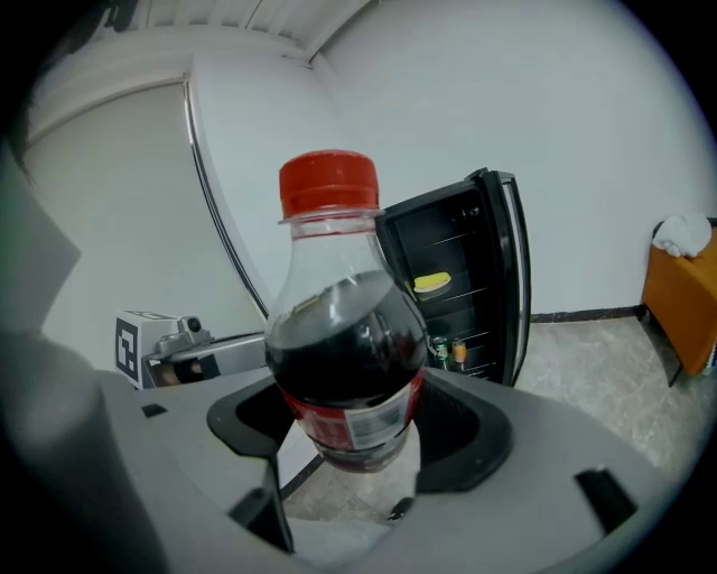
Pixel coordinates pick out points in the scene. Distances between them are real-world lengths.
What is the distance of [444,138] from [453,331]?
1167 mm

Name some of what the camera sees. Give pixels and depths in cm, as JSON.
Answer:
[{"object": "cola bottle", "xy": [342, 360], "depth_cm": 4.5}]

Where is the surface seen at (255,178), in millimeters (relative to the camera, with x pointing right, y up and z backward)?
(-465, 477, -615)

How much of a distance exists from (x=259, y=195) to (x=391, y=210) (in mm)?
578

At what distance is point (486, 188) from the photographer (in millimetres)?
376

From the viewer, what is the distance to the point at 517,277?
16.67 inches

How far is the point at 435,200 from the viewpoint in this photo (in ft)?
1.509

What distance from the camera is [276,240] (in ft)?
2.252

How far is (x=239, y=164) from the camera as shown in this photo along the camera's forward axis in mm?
554

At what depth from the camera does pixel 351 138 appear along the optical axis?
1.048 meters

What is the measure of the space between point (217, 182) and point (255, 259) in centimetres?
37.8

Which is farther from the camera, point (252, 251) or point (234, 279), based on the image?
point (234, 279)

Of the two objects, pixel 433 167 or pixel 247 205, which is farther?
pixel 433 167

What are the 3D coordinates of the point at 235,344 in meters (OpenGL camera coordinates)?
(-0.096, -0.046, -0.110)

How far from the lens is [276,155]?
67.4 cm

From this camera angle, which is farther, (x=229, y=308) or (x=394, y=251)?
(x=229, y=308)

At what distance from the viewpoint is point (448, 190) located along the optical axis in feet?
1.440

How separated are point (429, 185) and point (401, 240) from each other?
1.722 ft
